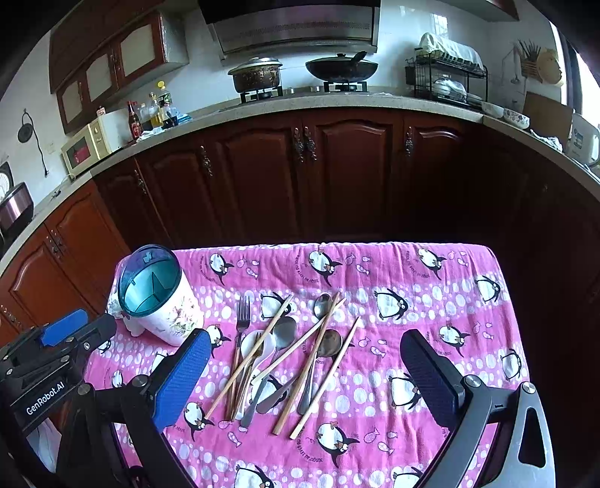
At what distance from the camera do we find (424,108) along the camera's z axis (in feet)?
2.108

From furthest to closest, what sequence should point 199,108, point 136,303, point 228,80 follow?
point 199,108 > point 228,80 > point 136,303

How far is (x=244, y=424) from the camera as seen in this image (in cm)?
24.7

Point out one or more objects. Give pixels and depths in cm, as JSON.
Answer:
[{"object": "fork", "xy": [243, 319], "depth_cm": 37.5}, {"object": "white ceramic spoon", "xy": [269, 346], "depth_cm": 33.2}, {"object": "pink penguin cloth", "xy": [431, 300], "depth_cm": 33.8}, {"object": "knife", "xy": [273, 402], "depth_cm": 27.0}, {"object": "brown spoon", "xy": [330, 344], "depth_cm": 32.2}]

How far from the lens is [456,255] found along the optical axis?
1.159 feet

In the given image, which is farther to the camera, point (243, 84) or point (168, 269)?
point (243, 84)

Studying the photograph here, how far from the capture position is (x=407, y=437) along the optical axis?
8.15 inches

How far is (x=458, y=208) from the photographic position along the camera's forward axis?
0.944m

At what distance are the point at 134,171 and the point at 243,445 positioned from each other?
1200 millimetres

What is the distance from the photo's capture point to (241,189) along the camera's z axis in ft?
3.136

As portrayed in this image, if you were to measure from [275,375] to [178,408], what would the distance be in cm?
24.8

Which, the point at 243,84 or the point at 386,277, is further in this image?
the point at 243,84

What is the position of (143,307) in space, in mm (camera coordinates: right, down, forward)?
(-269, 68, 320)

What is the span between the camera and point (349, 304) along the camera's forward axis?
0.367 metres

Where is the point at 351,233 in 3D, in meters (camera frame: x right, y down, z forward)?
(0.242, -0.161, 1.108)

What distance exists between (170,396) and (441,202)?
118.4 cm

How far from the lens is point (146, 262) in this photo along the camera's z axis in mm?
330

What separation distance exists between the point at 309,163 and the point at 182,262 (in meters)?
0.661
